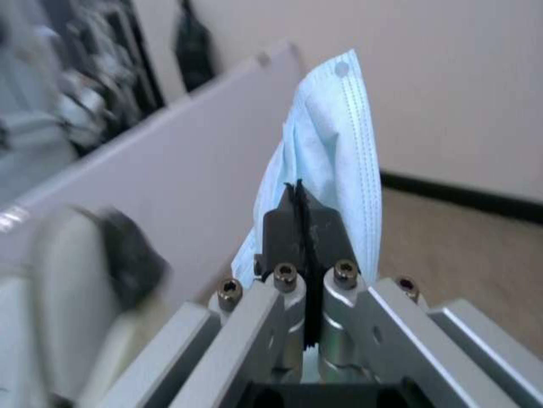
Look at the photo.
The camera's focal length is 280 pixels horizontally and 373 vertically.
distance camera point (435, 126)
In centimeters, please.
77.5 centimeters, roughly.
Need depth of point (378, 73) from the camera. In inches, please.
I'd estimate 32.2 inches.
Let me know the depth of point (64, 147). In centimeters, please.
Approximately 95.0 centimeters.
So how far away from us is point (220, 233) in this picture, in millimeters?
Close to 850 millimeters.
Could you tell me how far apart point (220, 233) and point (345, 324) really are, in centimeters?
Roughly 78.4 centimeters.
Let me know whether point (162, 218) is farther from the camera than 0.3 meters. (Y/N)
Y.
